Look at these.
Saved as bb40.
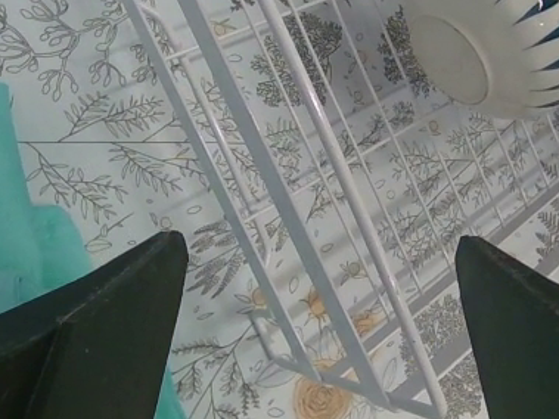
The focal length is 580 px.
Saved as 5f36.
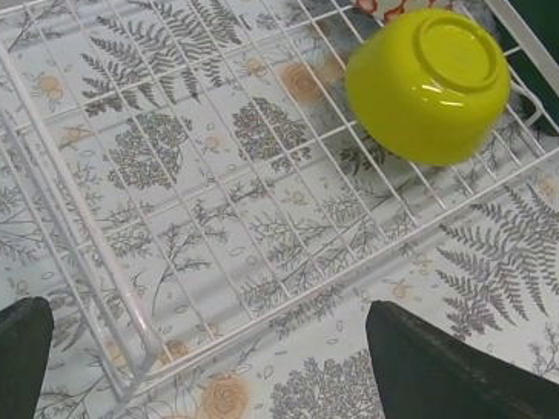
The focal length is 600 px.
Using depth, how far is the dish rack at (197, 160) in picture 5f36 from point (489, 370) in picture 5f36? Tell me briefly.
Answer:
About 34.0cm, straight-line.
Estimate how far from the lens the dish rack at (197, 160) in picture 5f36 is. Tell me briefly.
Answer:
42.2cm.
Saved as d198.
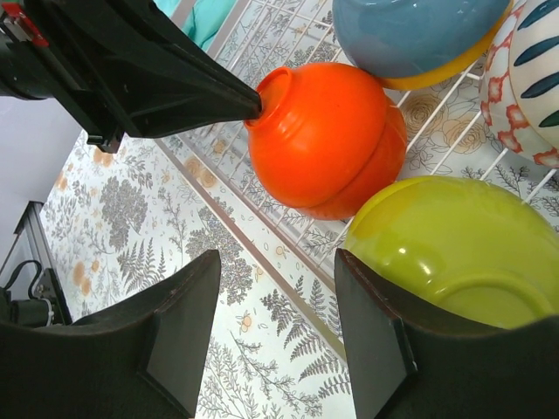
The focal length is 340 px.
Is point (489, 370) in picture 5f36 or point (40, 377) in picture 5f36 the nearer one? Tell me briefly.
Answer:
The closer one is point (489, 370) in picture 5f36.
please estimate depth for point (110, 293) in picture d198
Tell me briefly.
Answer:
Roughly 50.7cm from the viewpoint.
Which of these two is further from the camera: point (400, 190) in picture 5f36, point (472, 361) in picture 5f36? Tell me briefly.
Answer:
Point (400, 190) in picture 5f36, I'd say.
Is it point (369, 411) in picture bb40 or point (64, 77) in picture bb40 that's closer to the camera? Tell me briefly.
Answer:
Point (64, 77) in picture bb40 is closer to the camera.
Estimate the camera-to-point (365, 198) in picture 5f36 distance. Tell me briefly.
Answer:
Looks like 45.3cm.
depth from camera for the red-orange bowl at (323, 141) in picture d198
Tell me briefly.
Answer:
It's 21.0cm away.
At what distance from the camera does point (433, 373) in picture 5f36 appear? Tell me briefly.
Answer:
Roughly 10.9cm.
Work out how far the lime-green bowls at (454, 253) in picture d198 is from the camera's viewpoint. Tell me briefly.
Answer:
It's roughly 13.9cm from the lens.
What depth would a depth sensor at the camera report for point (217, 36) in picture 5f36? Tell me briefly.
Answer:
Its depth is about 47.3cm.
